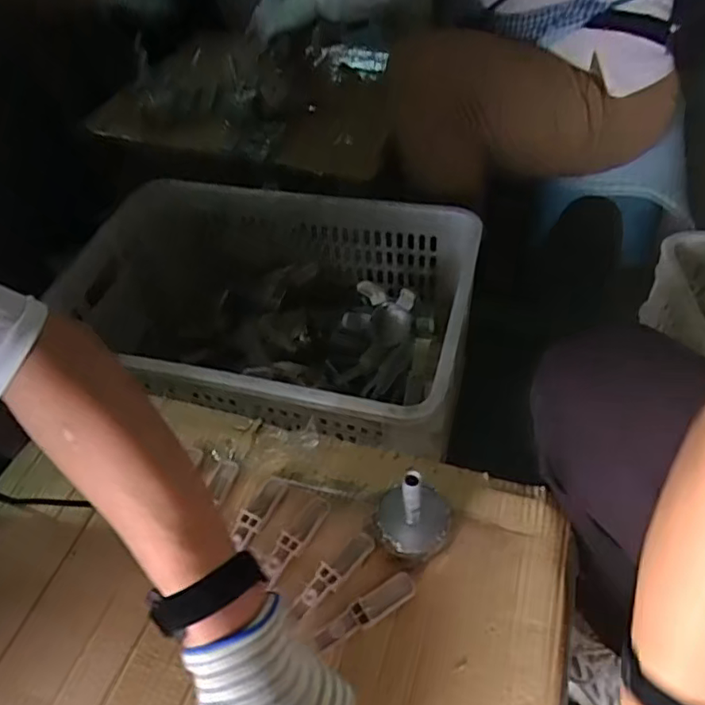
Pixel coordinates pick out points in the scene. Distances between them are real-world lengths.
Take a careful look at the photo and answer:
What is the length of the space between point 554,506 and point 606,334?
153 millimetres

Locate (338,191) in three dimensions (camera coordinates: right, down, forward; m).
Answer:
(-0.022, -0.253, 0.938)

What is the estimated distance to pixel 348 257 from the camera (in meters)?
0.93

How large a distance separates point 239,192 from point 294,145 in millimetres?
552

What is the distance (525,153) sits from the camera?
1013 millimetres

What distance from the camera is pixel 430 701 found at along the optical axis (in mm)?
431

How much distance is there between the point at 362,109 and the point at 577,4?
1.538 ft

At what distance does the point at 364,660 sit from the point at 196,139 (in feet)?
3.01

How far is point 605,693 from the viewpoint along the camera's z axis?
0.60m

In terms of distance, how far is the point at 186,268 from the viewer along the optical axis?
41.05 inches

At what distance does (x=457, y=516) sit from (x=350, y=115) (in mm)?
926

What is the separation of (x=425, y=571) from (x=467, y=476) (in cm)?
9.7

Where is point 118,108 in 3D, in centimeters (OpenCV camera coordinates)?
(-41.9, -43.8, 106.9)

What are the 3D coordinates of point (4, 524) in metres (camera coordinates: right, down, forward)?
(-0.328, 0.162, 0.562)

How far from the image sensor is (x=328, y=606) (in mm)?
479

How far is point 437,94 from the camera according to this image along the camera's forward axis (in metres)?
0.93

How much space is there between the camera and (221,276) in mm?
1021

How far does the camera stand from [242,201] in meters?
0.91

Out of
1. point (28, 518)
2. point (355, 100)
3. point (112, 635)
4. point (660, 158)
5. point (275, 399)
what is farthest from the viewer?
point (355, 100)

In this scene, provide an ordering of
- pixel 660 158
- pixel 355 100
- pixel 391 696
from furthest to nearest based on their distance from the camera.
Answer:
pixel 355 100 > pixel 660 158 > pixel 391 696

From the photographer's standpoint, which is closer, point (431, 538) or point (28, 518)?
point (431, 538)

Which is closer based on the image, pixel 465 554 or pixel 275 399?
pixel 465 554

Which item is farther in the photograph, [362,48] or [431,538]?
[362,48]
